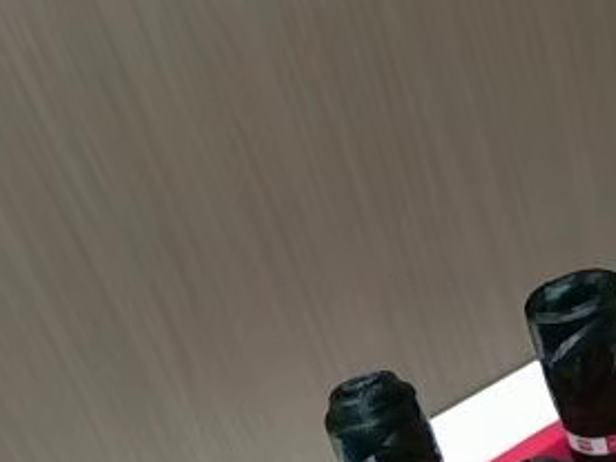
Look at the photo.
(1) Less than 21 cm between the lens and point column 400, row 420? True or false?
Solution: False
(2) Less than 110 cm between the lens and point column 449, row 396? True or false?
Solution: True
(3) Less than 82 cm between the lens and point column 61, row 378? True or false?
Solution: True
(4) Less than 40 cm between the lens and point column 123, row 434? True or false?
Solution: False
(5) Less than 80 cm between the lens and point column 498, row 161? True or false?
Solution: True
(6) Less than 20 cm between the lens and point column 338, row 25? True or false?
Solution: False
(7) Tell me how far into the scene point column 514, row 391 sits, measured from the camera.
Solution: About 64.0 cm from the camera.
